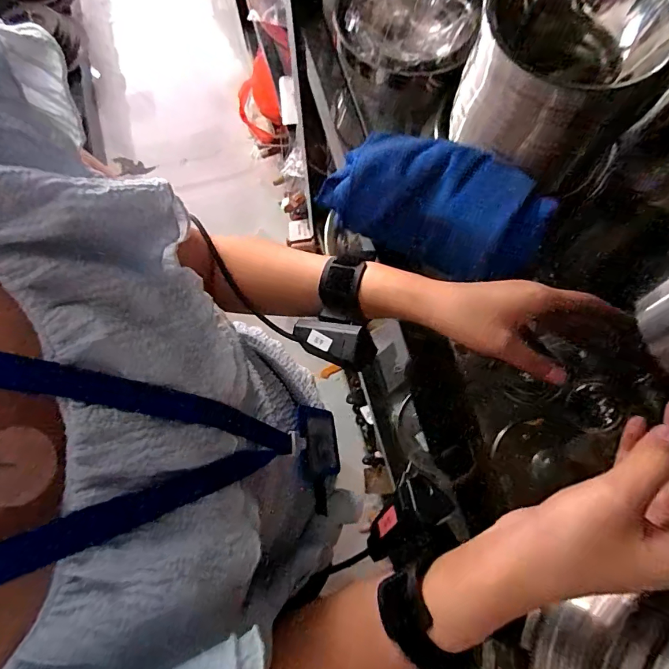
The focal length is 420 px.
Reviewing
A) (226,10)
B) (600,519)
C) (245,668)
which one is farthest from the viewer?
(226,10)

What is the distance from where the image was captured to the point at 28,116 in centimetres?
19.8

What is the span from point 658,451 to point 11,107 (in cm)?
34.1

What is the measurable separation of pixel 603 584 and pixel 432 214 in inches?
11.35

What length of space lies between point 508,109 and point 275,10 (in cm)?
74.5

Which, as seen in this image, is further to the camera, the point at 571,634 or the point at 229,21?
the point at 229,21

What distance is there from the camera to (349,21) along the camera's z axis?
41.5 centimetres

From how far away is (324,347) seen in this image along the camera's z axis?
0.341 m

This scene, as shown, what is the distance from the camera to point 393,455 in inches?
31.10

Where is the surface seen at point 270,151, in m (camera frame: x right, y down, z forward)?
(-0.227, -0.647, 1.499)

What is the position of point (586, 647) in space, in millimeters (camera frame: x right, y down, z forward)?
(181, 225, 298)

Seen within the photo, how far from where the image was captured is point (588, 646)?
29.7cm

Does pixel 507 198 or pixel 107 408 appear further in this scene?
pixel 507 198

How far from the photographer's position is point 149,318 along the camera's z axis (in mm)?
218

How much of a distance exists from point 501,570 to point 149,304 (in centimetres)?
22.5

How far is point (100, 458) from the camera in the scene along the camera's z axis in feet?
0.587

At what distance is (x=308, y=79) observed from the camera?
1.805 ft

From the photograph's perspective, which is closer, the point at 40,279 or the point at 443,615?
the point at 40,279

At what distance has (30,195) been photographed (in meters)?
0.174

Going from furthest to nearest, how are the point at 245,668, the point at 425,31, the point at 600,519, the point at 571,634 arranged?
the point at 425,31 > the point at 571,634 > the point at 600,519 > the point at 245,668

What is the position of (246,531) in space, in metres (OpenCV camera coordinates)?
(-0.047, 0.106, 0.223)

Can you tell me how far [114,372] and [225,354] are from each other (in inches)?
2.52

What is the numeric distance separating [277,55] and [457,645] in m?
1.184
